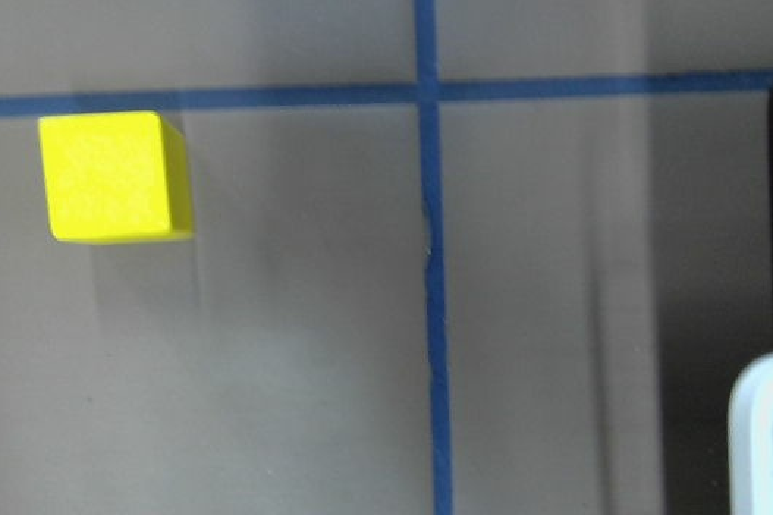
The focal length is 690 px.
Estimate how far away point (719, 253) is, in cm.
35.4
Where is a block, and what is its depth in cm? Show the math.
Pixel: (118, 188)
Edges: (46, 182), (187, 172)
Size in the image = sqrt((187 - 46)**2 + (182 - 172)**2) = 141 px
Real size ~ 6.2 cm
Distance = focal length * real size / size in the image = 690 * 6.2 / 141 = 30.3 cm
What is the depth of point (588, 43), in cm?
34.0
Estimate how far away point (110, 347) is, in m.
0.350
